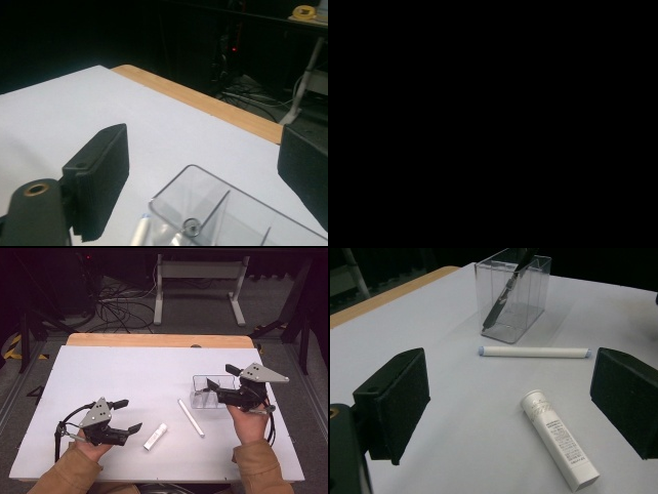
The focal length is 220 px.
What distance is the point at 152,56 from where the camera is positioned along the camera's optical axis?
4.979 feet

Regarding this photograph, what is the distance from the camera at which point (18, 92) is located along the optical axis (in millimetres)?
531

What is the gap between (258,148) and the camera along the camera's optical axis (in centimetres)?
38.2

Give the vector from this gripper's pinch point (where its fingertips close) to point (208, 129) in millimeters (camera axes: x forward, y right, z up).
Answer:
(314, 70, -6)

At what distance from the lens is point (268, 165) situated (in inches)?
13.73

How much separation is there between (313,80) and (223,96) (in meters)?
0.71

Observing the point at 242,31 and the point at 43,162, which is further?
the point at 242,31

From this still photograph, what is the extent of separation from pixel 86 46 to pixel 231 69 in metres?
1.37

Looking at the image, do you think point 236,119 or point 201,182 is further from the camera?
point 236,119

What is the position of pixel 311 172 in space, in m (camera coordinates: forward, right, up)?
(0.074, 0.052, -0.017)

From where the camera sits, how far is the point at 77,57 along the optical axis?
1250 millimetres

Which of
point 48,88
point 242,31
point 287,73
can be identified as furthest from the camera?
point 242,31

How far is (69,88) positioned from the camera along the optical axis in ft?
1.82

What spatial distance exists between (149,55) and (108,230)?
4.494ft

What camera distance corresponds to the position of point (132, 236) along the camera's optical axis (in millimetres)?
257

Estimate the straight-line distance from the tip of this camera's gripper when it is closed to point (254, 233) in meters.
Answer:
0.13

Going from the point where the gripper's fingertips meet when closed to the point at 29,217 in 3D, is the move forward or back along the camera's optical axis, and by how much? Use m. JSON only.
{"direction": "back", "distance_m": 0.061}

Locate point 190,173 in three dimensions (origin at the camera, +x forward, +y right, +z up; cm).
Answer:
(21.0, 2.6, -4.8)

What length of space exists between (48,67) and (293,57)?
1596mm

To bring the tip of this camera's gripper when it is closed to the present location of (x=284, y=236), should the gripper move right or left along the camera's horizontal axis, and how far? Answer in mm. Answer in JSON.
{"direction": "right", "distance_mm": 80}

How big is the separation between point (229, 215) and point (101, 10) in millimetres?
1321

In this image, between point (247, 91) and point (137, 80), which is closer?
point (137, 80)

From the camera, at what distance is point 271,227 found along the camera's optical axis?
0.578ft

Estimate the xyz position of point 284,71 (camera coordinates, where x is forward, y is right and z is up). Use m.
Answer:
(1.651, 0.930, 0.400)

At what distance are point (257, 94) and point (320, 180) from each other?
2.11 meters

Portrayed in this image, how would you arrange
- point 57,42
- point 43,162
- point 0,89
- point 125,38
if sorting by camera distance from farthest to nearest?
point 125,38, point 57,42, point 0,89, point 43,162

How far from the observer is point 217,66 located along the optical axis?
190.4 centimetres
